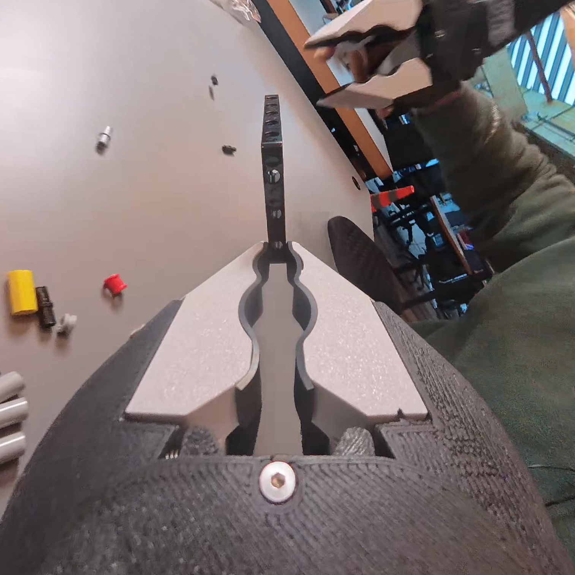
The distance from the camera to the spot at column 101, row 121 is 17.6 centimeters.
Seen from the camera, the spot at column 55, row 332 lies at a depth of 12.0 centimeters.
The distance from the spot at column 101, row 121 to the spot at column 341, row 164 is 51.7 centimeters.
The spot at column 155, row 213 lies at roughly 18.3 centimeters from the camera.
